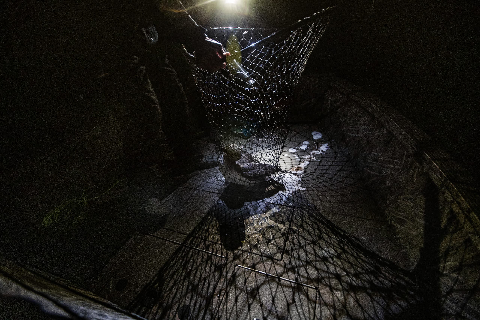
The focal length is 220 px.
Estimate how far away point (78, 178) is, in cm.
102.0
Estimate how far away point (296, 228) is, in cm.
84.6
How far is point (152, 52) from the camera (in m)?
1.039
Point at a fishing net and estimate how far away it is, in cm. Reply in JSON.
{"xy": [256, 94], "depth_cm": 118.2}
